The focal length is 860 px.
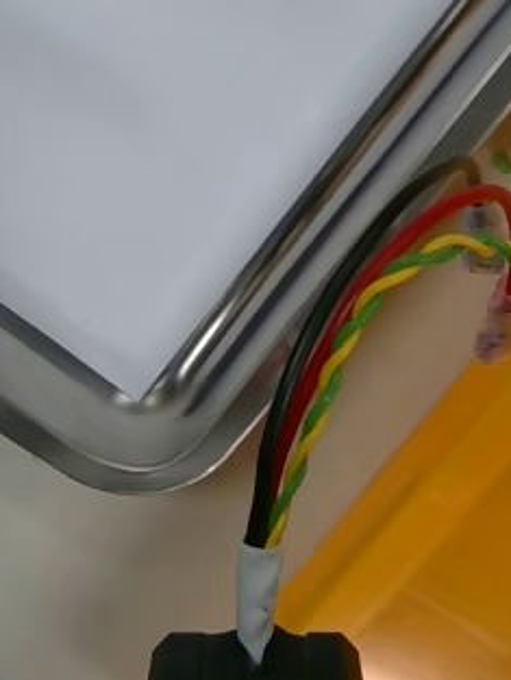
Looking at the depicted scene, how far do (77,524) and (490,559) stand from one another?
0.499ft

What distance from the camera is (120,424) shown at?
0.951 feet

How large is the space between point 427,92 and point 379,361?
94 millimetres

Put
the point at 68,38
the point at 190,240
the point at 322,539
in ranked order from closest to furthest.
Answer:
1. the point at 68,38
2. the point at 190,240
3. the point at 322,539

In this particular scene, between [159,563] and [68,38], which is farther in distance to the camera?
[159,563]

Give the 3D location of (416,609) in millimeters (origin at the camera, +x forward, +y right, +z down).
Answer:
(330, 60, 99)

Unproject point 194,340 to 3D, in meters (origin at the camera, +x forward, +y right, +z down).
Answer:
(0.291, -0.020, -0.001)

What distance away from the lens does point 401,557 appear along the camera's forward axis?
9.74 inches

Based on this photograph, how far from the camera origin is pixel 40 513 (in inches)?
12.93

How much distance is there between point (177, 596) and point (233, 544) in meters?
0.032

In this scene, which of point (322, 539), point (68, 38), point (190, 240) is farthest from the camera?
point (322, 539)

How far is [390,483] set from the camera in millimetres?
294

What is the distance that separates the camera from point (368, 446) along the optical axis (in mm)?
311

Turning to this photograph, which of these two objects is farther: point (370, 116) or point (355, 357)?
point (355, 357)

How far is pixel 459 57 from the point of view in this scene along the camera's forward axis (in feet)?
0.810

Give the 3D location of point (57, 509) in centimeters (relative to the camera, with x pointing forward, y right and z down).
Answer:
(32.7, -7.3, 6.2)

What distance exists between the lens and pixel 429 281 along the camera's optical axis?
0.943ft

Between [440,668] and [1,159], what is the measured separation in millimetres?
246

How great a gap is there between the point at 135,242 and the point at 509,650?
207 mm

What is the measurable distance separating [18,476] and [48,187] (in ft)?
0.366

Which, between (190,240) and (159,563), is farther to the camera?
(159,563)

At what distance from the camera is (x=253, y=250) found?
28.1cm

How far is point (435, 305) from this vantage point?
0.290 meters
